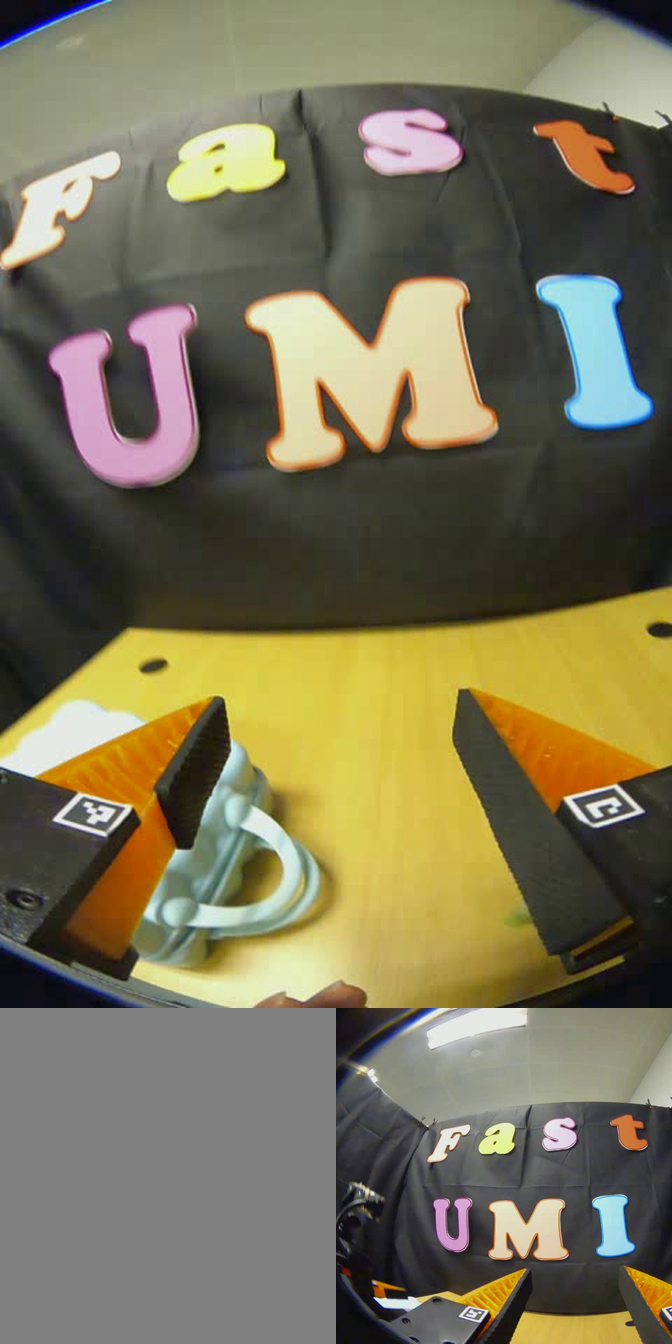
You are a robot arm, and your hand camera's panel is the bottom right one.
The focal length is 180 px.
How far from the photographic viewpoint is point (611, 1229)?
0.583 metres

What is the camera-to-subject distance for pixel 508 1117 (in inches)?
42.34

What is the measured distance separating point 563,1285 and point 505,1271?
0.272 m

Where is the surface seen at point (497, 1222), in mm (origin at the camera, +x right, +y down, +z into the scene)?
(-40, 238, 790)

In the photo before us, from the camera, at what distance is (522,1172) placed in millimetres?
860

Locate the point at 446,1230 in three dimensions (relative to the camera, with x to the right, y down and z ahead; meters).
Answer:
(-0.336, 0.309, 0.884)

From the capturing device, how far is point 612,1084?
5.111 ft

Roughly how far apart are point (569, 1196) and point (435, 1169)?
2.819 ft

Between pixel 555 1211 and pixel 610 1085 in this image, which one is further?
pixel 610 1085

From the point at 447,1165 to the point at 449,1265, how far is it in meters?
0.643

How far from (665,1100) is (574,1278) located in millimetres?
1602

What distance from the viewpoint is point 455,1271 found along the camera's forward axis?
793 mm

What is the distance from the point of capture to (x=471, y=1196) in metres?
0.900

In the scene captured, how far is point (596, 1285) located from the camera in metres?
0.520

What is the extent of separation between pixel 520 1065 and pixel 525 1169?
161.7 cm

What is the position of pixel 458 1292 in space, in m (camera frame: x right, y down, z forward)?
(-0.342, 0.686, 0.755)

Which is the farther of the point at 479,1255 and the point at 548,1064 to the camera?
the point at 548,1064

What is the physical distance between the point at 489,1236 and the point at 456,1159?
0.554 metres

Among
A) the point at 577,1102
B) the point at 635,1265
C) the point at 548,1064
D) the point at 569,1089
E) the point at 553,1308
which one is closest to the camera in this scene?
the point at 635,1265

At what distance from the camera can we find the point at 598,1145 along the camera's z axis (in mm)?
765

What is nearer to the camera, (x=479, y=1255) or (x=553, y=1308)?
(x=553, y=1308)

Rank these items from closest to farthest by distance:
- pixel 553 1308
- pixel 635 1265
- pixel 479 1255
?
pixel 635 1265 < pixel 553 1308 < pixel 479 1255

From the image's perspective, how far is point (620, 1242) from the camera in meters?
0.544
